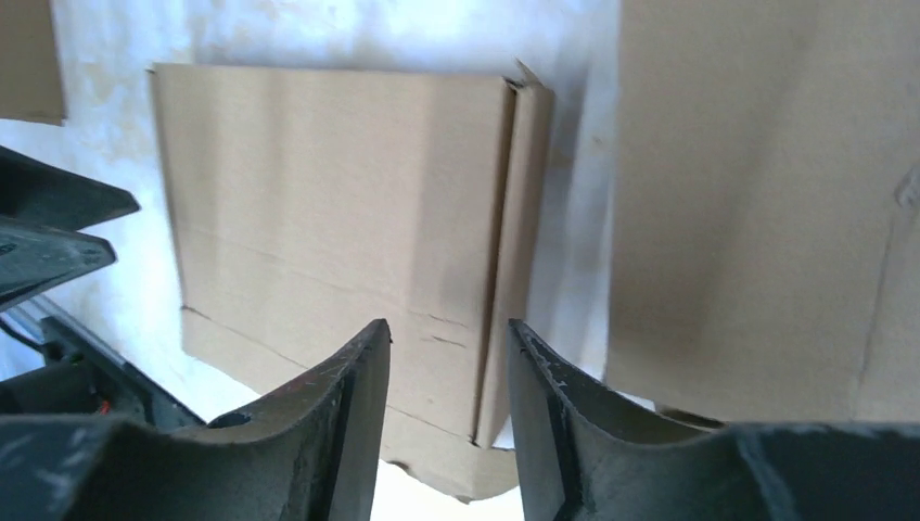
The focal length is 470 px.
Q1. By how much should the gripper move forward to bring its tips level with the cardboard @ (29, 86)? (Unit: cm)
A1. Around 23.1 cm forward.

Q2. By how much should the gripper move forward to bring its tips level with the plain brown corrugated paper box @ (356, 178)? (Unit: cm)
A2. Around 5.9 cm forward.

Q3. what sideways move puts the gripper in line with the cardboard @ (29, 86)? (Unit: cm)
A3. 30.3 cm to the left, roughly.

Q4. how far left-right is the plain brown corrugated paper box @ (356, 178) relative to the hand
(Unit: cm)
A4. It's 3.5 cm to the left.

